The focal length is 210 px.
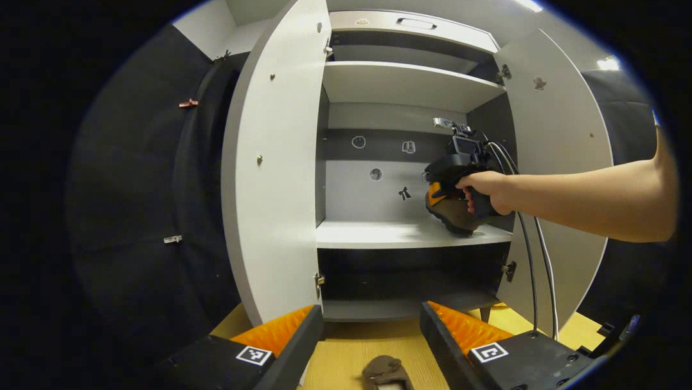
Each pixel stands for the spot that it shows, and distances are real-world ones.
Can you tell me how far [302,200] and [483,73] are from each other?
0.691m

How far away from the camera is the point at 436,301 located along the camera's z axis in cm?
41.3

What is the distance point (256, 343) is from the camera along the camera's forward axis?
0.251 feet

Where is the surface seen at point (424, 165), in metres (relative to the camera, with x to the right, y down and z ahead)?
(0.264, -0.117, 0.657)

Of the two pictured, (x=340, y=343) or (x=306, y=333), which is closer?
(x=306, y=333)

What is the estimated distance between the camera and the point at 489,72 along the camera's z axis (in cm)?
40.3

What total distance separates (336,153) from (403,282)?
1.657ft

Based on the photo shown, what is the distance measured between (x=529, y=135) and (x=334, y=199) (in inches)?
23.79

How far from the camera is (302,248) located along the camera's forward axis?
0.302 metres

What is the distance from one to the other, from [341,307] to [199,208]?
80.9 centimetres

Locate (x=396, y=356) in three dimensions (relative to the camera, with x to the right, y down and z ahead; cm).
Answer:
(10.9, 44.0, 33.9)

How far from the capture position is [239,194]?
0.138 metres

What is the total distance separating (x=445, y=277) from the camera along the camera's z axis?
21.32 inches

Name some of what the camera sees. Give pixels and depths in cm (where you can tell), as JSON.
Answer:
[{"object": "brown slipper", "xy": [390, 389]}, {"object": "wooden floor", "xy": [337, 375]}, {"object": "open shoe cabinet", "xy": [401, 233], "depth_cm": 44.3}]

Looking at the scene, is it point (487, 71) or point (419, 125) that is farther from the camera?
point (419, 125)

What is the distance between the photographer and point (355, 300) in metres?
0.451

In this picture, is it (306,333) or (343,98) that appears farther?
(343,98)

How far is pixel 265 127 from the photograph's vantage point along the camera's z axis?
172 millimetres
